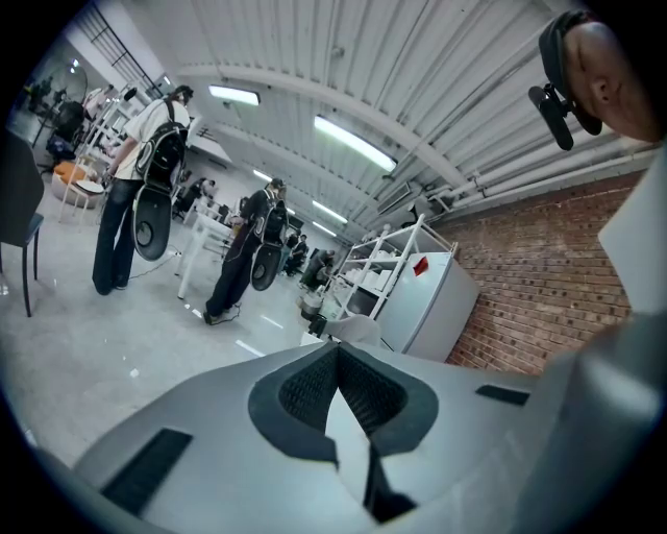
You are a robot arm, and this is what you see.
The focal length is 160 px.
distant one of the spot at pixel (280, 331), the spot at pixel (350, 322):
the spot at pixel (280, 331)
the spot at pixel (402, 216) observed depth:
2.94 meters
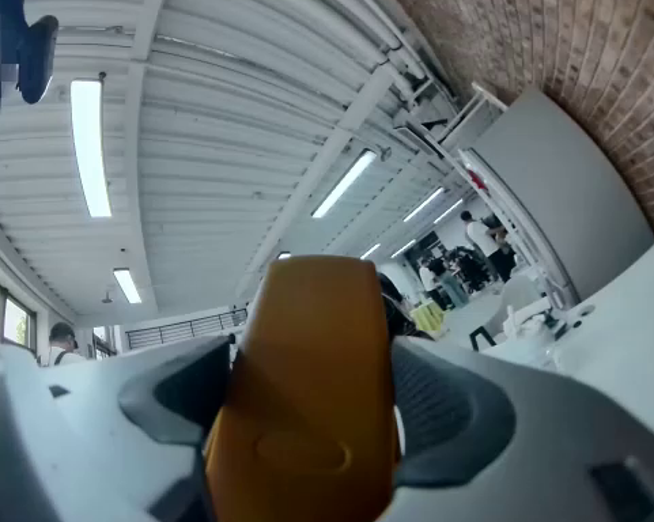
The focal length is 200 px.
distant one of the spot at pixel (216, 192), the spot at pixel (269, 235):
the spot at pixel (269, 235)
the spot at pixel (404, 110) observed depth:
2.06 meters
